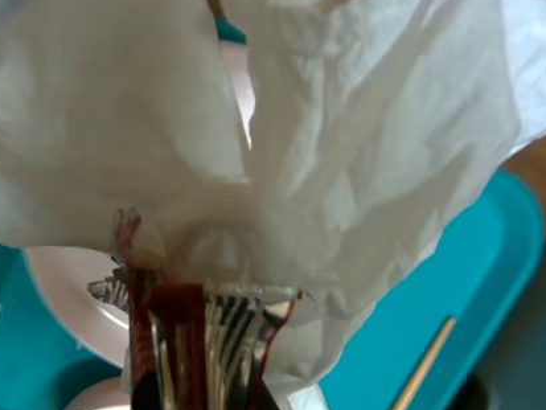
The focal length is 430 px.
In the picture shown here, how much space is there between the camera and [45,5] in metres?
0.197

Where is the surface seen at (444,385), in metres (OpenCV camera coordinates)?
(0.112, 0.120, 0.299)

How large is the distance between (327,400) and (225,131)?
0.194m

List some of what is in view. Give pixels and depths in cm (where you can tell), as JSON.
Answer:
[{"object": "crumpled white napkin", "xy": [320, 143], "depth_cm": 20.4}, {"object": "red shiny wrapper", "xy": [173, 328]}]

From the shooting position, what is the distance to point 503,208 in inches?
11.34

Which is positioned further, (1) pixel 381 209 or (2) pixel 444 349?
(2) pixel 444 349

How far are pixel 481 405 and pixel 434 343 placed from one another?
48 millimetres

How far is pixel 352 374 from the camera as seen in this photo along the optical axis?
0.292 m

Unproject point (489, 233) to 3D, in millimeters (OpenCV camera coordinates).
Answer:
(136, 18, 293)

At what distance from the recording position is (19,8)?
197 millimetres

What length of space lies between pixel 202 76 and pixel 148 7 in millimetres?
43

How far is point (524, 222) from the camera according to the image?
0.938ft

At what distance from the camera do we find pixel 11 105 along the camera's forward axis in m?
0.188

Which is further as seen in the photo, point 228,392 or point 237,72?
point 237,72

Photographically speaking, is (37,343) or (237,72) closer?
(237,72)

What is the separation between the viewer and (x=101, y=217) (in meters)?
0.178

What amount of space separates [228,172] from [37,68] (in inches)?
4.13

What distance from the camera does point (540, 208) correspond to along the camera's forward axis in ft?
0.986
